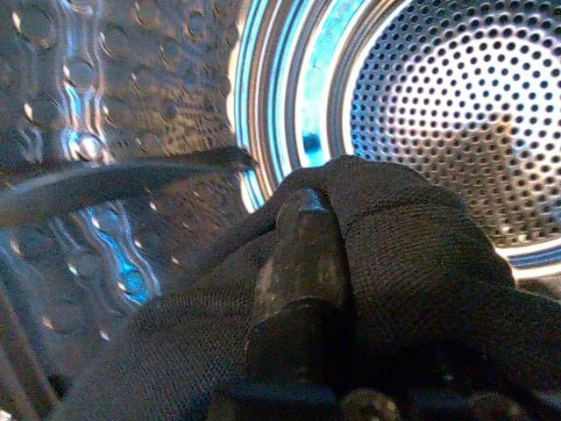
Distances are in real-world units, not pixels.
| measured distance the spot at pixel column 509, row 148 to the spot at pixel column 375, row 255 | 438 mm. |
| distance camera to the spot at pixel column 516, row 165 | 415 mm. |
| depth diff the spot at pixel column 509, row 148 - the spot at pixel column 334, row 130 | -77 mm. |
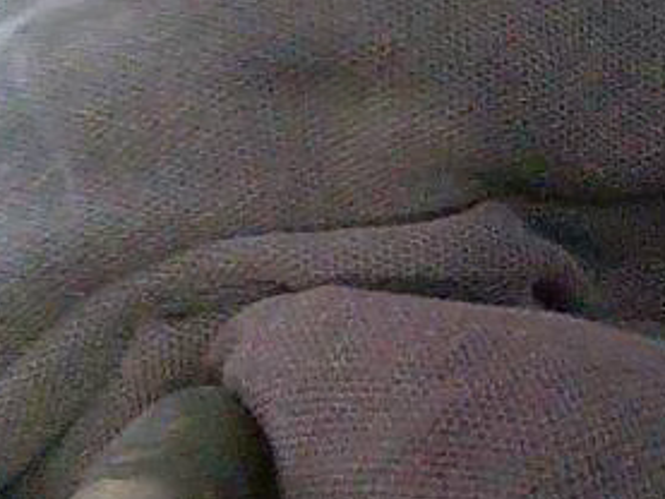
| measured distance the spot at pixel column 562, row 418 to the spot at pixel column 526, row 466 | 5 mm. |
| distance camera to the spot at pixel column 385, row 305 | 90 mm. |
